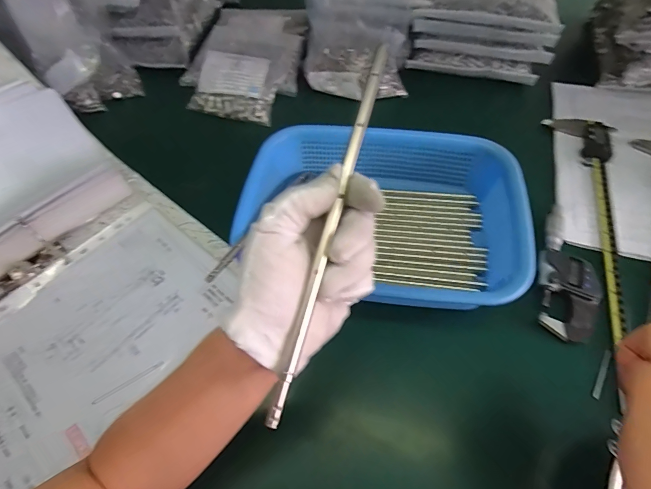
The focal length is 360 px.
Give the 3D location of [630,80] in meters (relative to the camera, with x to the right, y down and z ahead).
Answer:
(0.416, -0.223, 0.493)

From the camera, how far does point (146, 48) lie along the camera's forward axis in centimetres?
59.1

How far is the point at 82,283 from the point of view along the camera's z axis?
0.41 metres

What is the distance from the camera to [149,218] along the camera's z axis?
45.3 centimetres

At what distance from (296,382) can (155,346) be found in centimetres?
15.0

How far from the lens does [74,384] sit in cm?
35.1

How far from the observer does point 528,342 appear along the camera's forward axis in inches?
14.45

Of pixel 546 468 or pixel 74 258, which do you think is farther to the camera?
pixel 74 258

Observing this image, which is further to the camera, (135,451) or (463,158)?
(463,158)

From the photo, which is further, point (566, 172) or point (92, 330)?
point (566, 172)

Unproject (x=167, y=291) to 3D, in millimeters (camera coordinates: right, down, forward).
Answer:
(-175, 52, 401)

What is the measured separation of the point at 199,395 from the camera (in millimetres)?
215

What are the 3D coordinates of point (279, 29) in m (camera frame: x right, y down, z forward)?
(-0.074, -0.340, 0.574)

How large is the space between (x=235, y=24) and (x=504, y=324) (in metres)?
0.60

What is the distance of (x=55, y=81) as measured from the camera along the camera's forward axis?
53.8 centimetres

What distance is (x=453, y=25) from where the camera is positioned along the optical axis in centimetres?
51.1

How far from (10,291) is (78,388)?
14.2 cm

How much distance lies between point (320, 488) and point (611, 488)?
23.2cm

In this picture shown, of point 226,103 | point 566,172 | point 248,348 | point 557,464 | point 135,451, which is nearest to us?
point 248,348

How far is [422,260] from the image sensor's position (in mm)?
404

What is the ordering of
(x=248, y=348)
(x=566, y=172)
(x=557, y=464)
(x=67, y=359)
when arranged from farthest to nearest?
1. (x=566, y=172)
2. (x=67, y=359)
3. (x=557, y=464)
4. (x=248, y=348)

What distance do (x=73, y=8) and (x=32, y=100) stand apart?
150 mm

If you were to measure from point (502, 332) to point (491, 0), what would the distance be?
0.43 metres
